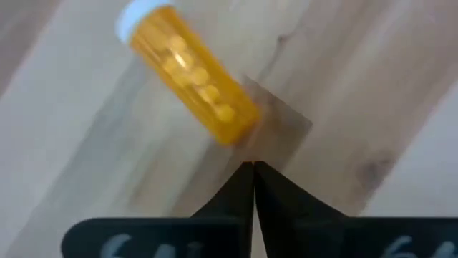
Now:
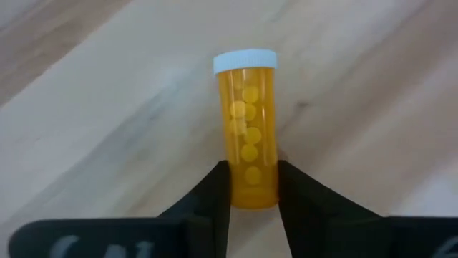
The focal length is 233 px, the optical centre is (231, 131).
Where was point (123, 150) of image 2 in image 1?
[99, 139]
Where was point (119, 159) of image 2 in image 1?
[98, 149]
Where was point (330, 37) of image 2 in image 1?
out of view
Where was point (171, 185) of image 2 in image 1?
[155, 160]
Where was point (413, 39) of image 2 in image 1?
out of view
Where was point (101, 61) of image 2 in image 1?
[52, 57]
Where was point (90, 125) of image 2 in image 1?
[61, 124]
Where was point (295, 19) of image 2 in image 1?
out of view
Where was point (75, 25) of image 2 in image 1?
[15, 29]
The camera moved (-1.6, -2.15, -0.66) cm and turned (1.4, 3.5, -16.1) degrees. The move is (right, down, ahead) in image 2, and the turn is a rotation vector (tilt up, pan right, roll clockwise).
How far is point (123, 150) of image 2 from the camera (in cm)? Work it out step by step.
In image 1: (99, 139)
Lens distortion: small
With the camera's turn undone = (99, 139) rotated by (-1.4, -3.5, 16.1) degrees = (82, 105)
Parallax in y = 105 − 150 = -45 px
Pixels from centre = 105 − 131 = -26 px
Depth = (focal length × move down − pixels from centre × move ahead) ÷ parallax = (233 × (-2.15) − (-26) × (-0.66)) ÷ (-45) = (-500.95 − 17.16) ÷ (-45) = -518.11 ÷ (-45) = 11.5 cm
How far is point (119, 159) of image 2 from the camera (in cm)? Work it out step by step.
In image 1: (98, 149)
Lens distortion: small
With the camera's turn undone = (98, 149) rotated by (-1.4, -3.5, 16.1) degrees = (78, 114)
Parallax in y = 114 − 159 = -45 px
Pixels from centre = 114 − 131 = -17 px
Depth = (focal length × move down − pixels from centre × move ahead) ÷ parallax = (233 × (-2.15) − (-17) × (-0.66)) ÷ (-45) = (-500.95 − 11.22) ÷ (-45) = -512.17 ÷ (-45) = 11.4 cm
